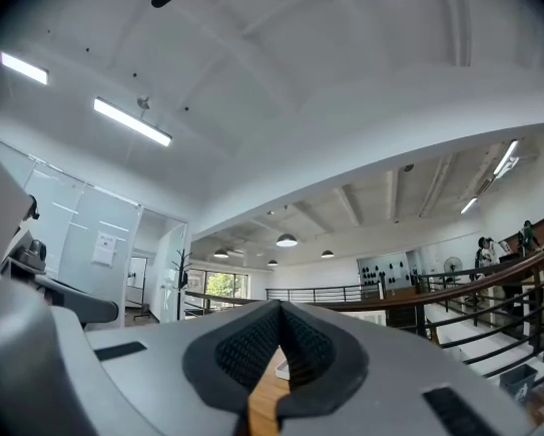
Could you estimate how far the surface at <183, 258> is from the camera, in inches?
104.9in
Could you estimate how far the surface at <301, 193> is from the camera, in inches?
69.9in
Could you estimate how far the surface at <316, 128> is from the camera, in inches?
74.8in
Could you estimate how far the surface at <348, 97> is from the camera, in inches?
67.9in
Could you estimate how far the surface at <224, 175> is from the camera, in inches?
123.8in
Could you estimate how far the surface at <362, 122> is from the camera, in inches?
57.2in
